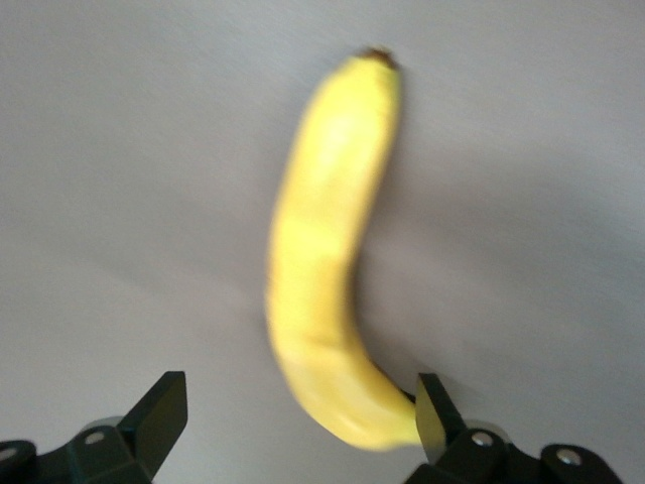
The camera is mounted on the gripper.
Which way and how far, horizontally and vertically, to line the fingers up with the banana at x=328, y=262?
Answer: Roughly 0.4 inches to the right and 2.2 inches up.
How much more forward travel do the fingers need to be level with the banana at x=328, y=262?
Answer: 0.3 inches ahead.
